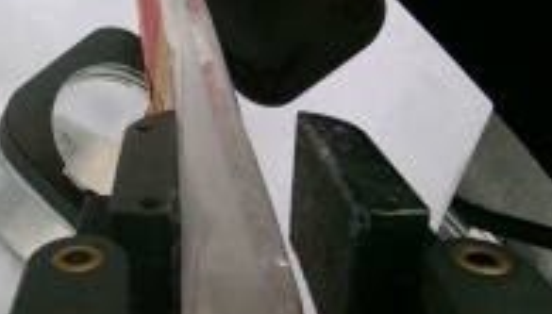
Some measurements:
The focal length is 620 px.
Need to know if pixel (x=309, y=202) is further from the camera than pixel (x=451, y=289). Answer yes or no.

Yes

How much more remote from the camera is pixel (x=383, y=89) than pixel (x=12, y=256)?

19.3 centimeters

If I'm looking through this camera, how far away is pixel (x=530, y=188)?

166.2 centimeters

